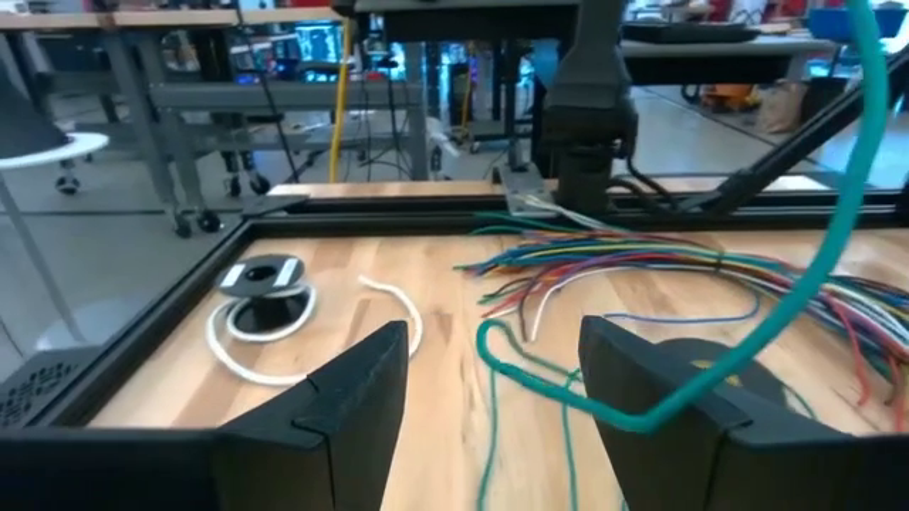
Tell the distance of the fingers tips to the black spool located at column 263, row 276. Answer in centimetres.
About 31.3 cm
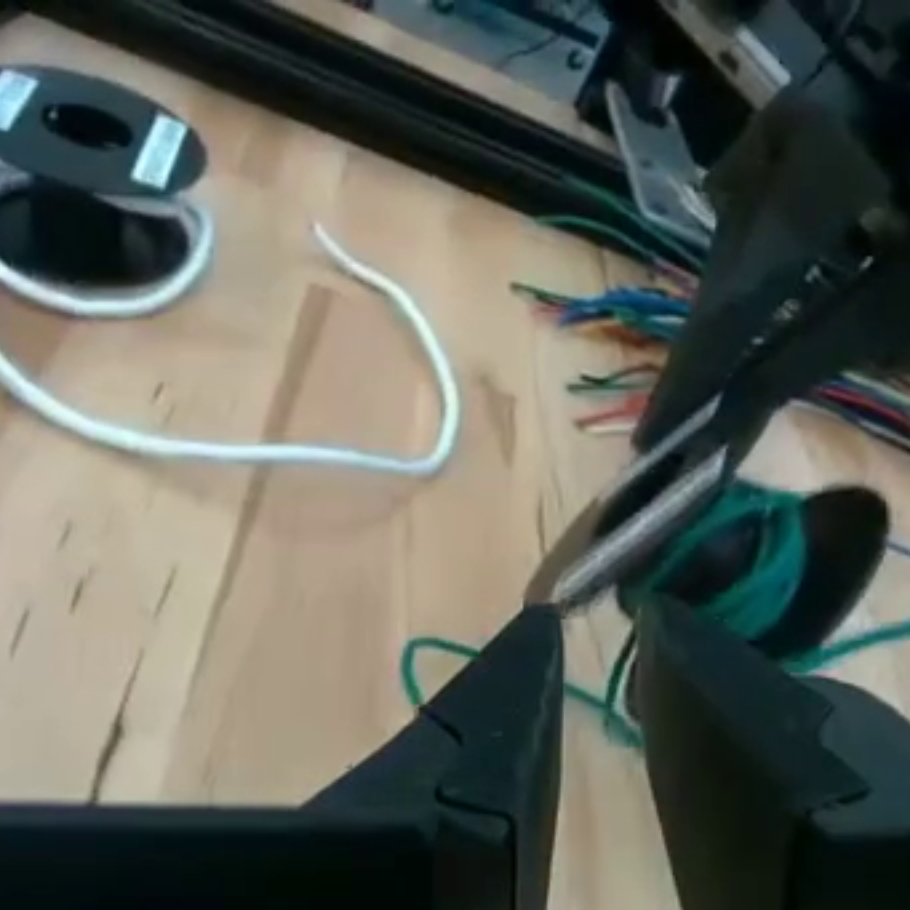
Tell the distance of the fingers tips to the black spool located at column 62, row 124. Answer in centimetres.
About 24.9 cm
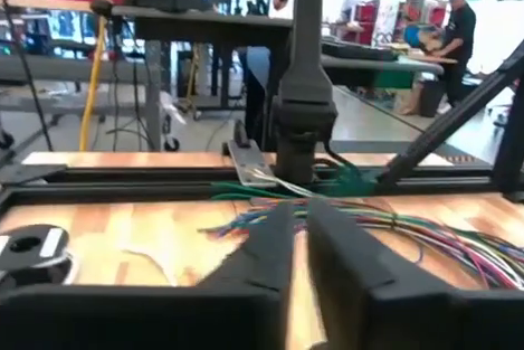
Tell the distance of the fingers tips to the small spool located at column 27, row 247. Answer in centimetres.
About 31.4 cm
